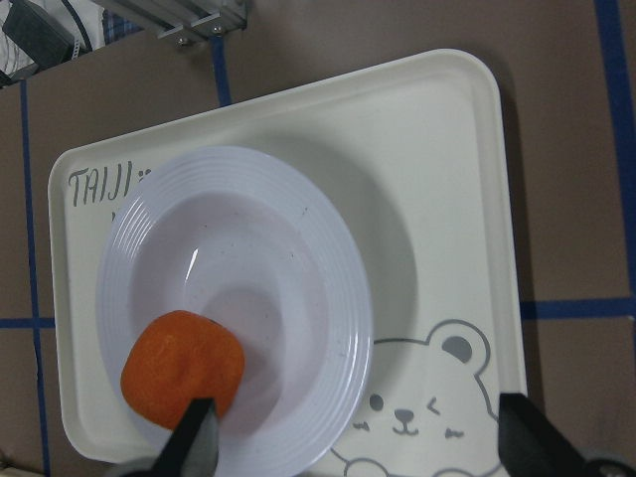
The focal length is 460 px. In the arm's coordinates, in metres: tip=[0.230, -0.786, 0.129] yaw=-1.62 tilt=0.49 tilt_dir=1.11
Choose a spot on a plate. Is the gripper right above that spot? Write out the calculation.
Plate: at (226, 236)
Where the gripper would land: (435, 349)
Offset right in the picture ~ -0.148 m
Offset up in the picture ~ 0.075 m
Picture right, in the arm's axes = (cos(yaw), sin(yaw)) = (cos(-1.62), sin(-1.62)) = (-0.049, -0.999)
Picture up, in the arm's axes = (-sin(yaw), cos(yaw)) = (0.999, -0.049)
Move = offset right * picture right + offset up * picture up = -0.148 * (-0.049, -0.999) + 0.075 * (0.999, -0.049) = (0.082, 0.144) m
Target = tip + move = (0.230, -0.786) + (0.082, 0.144) = (0.312, -0.642) m
Distance to move = sqrt(0.082**2 + 0.144**2) = 0.166 m
Lined up (within 0.02 m)? 0.166 >= 0.02, so no
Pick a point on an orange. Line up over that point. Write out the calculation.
Orange: at (184, 358)
Where the gripper would land: (435, 349)
Offset right in the picture ~ -0.137 m
Offset up in the picture ~ -0.003 m
Picture right, in the arm's axes = (cos(yaw), sin(yaw)) = (cos(-1.62), sin(-1.62)) = (-0.049, -0.999)
Picture up, in the arm's axes = (-sin(yaw), cos(yaw)) = (0.999, -0.049)
Move = offset right * picture right + offset up * picture up = -0.137 * (-0.049, -0.999) + (-0.003) * (0.999, -0.049) = (0.004, 0.137) m
Target = tip + move = (0.230, -0.786) + (0.004, 0.137) = (0.234, -0.649) m
Distance to move = sqrt(0.004**2 + 0.137**2) = 0.137 m
Lined up to begin with (within 0.02 m)? 0.137 >= 0.02, so no
